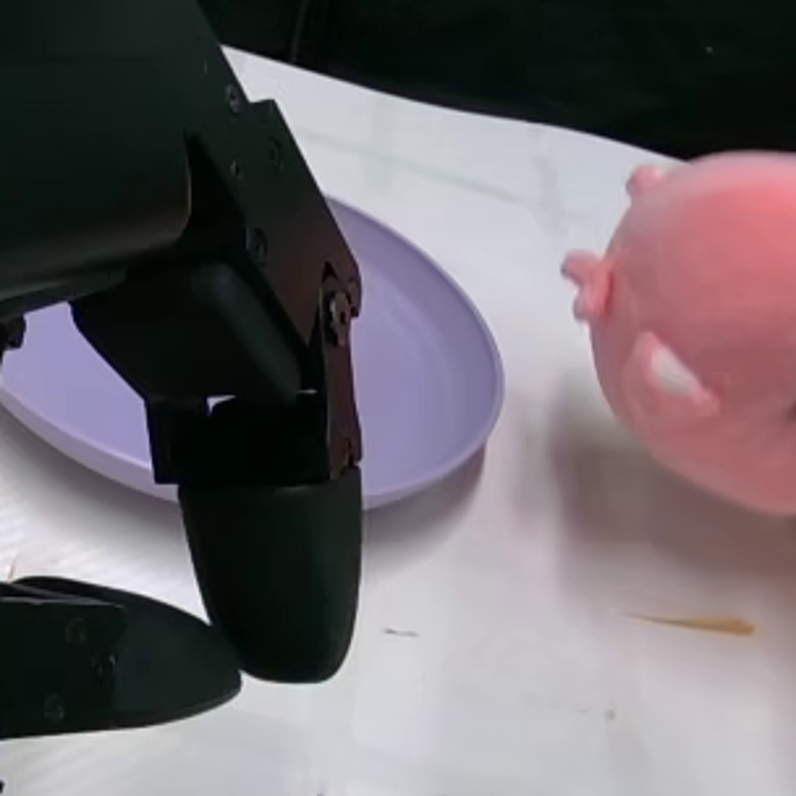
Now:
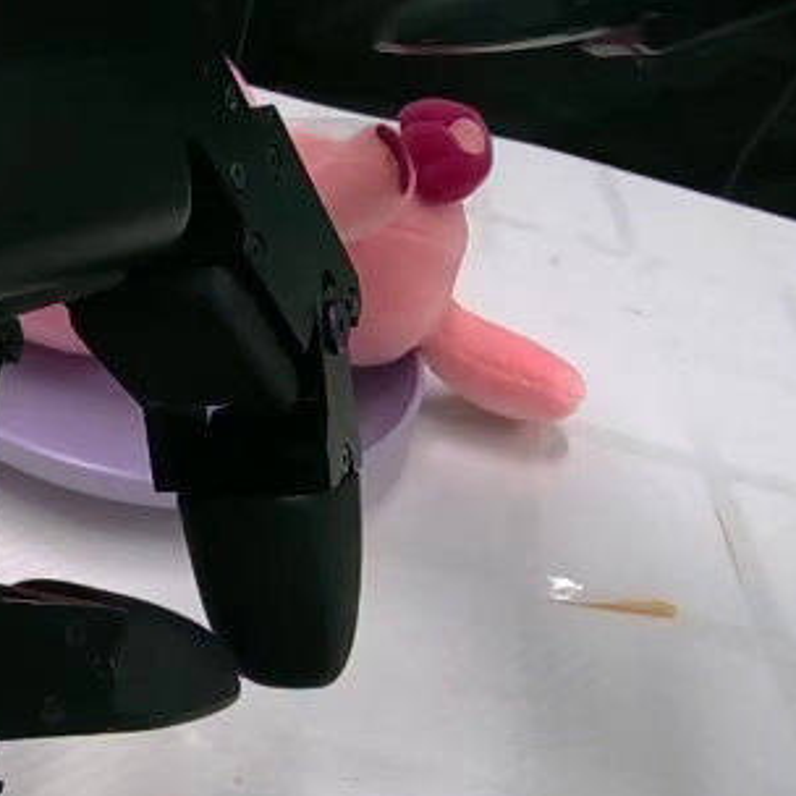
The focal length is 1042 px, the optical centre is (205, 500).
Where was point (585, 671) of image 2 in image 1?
[661, 690]
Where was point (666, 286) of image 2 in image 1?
hidden
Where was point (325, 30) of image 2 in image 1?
[386, 10]
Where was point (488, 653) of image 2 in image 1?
[563, 669]
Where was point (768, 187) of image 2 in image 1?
out of view
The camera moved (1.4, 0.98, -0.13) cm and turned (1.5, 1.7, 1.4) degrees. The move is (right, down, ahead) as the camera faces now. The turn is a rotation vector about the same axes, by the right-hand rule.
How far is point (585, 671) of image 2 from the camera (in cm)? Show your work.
In image 1: (661, 690)
Lens distortion: small
With the camera's turn undone = (661, 690) rotated by (-1.5, -1.7, -1.4) degrees = (632, 705)
Disparity in x = 632 - 585 = 47 px
Pixels from centre = 632 - 205 = 427 px
Depth = (focal length * move right - pixels from centre * move ahead) / disparity = (1042 * 1.4 - 427 * (-0.13)) / 47 = (1458.8 - (-55.51)) / 47 = 1514.31 / 47 = 32.2 cm
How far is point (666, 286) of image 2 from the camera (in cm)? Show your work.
In image 1: hidden, so can't triangulate
Depth by eye ≈ 52.8 cm
